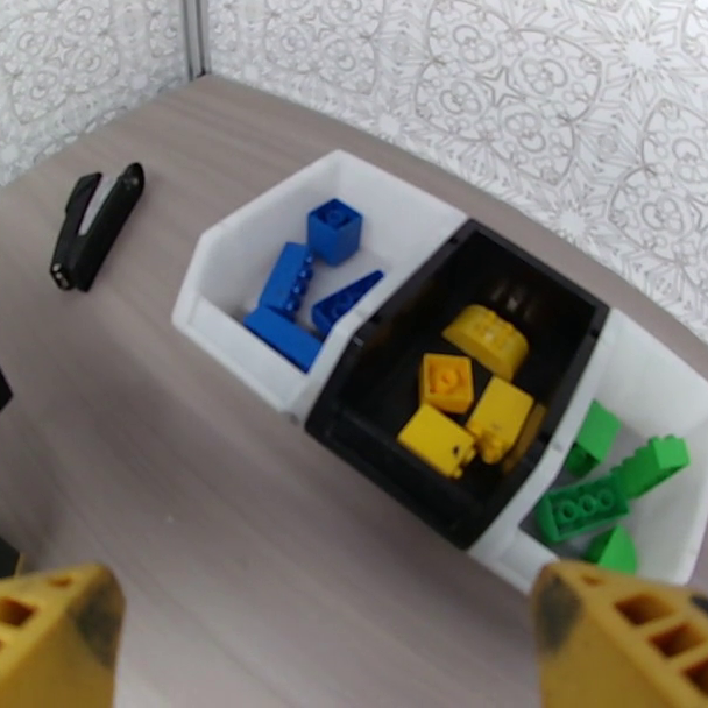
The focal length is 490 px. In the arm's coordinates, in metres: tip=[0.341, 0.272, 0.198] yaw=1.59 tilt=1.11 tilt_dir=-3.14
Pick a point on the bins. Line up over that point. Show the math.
Bins: at (242, 362)
Where the gripper would land: (324, 639)
Error right in the image: about -0.052 m
Error up in the image: about 0.161 m
Image right, in the arm's axes = (cos(yaw), sin(yaw)) = (cos(1.59), sin(1.59)) = (-0.019, 1.000)
Image up, in the arm's axes = (-sin(yaw), cos(yaw)) = (-1.000, -0.019)
Move = error right * image right + error up * image up = -0.052 * (-0.019, 1.000) + 0.161 * (-1.000, -0.019) = (-0.160, -0.055) m
Target = tip + move = (0.341, 0.272) + (-0.160, -0.055) = (0.181, 0.217) m
Distance to move = sqrt((-0.160)^2 + (-0.055)^2) = 0.169 m
Lined up before the move (within 0.02 m)? 0.169 >= 0.02, so no
